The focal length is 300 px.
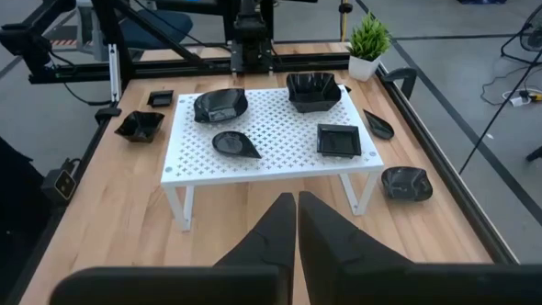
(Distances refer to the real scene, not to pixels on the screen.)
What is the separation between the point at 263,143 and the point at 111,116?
468mm

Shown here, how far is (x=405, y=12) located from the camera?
349.8 centimetres

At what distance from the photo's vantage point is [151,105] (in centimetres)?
75.3

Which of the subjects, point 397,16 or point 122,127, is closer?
point 122,127

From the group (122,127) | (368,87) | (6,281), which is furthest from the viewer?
(368,87)

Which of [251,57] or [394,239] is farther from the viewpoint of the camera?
[251,57]

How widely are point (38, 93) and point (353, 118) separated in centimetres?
261.2

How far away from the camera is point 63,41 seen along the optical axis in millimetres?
2588

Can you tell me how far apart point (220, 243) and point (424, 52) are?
9.709 feet

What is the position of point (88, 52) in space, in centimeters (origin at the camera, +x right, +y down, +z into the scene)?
(-106.7, -58.3, 172.0)

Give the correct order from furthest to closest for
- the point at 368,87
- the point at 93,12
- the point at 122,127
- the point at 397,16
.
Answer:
the point at 397,16, the point at 93,12, the point at 368,87, the point at 122,127

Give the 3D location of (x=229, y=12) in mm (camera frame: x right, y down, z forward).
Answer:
(-161, -540, 1142)

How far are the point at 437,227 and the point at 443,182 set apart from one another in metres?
0.112

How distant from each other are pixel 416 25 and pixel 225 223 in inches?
138.89

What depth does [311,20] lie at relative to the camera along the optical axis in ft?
10.446

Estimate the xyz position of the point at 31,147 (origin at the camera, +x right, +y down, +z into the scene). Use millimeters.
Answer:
(-1477, -31, 1809)

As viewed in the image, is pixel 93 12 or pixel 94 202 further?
pixel 93 12

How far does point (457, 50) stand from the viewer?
2818 millimetres

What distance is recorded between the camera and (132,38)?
3.303 ft

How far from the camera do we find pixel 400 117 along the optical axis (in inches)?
28.65

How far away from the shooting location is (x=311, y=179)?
1.943 feet

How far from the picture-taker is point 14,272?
0.489 meters

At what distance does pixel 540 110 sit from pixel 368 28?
86.68 inches
